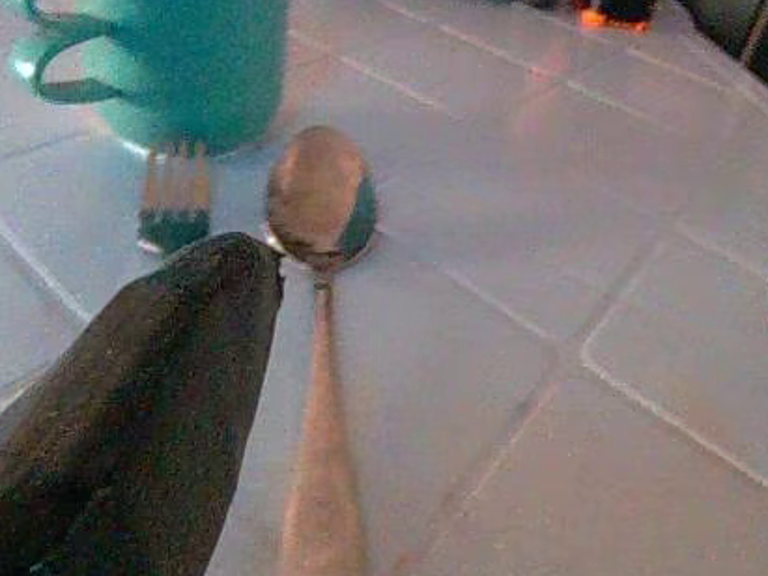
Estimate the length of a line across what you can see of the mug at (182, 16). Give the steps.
Real size ≈ 9.2 cm
Edges: (10, 4), (284, 24)
Apparent size = sqrt((284 - 10)^2 + (24 - 4)^2) = 275 px
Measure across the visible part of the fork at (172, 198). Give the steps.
Real size ≈ 2.3 cm
Edges: (142, 198), (210, 198)
Apparent size = 210 - 142 = 68 px
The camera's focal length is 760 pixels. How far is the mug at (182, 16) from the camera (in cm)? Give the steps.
Depth = focal length * real size / apparent size = 760 * 9.2 / 275 = 25.4 cm
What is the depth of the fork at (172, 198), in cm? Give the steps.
Depth = focal length * real size / apparent size = 760 * 2.3 / 68 = 25.7 cm
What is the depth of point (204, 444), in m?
0.07
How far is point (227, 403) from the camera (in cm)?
8.2
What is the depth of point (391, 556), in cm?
17.0
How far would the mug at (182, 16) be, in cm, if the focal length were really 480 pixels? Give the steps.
Depth = focal length * real size / apparent size = 480 * 9.2 / 275 = 16.1 cm
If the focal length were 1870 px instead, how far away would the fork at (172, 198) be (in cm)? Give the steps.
Depth = focal length * real size / apparent size = 1870 * 2.3 / 68 = 63.2 cm
